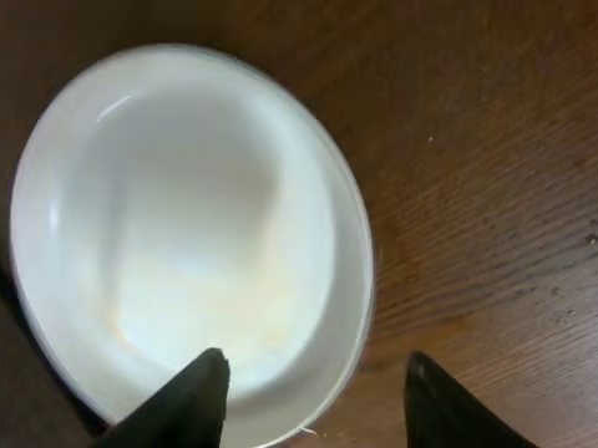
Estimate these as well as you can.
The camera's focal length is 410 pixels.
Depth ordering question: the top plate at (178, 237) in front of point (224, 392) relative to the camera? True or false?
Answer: false
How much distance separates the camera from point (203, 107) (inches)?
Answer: Roughly 7.4 inches.
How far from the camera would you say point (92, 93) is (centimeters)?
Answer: Depth: 19.1 centimeters.
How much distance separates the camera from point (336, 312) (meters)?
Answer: Depth: 0.191 meters.
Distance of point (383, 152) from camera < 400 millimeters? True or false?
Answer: true
